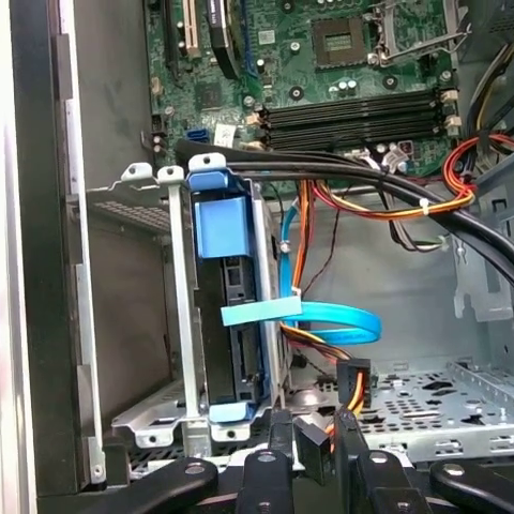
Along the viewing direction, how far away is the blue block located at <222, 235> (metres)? approx. 0.195 metres
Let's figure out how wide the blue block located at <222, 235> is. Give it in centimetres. approx. 2.3 centimetres
